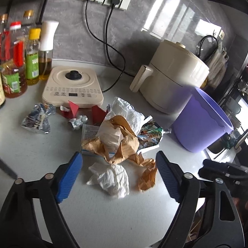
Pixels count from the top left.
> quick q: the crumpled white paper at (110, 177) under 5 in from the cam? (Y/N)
N
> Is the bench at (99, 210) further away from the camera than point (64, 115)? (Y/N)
N
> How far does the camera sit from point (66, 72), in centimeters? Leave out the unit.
34.7
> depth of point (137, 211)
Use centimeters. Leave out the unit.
17.3
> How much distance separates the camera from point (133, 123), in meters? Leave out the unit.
0.239
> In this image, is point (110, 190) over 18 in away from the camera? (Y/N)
N
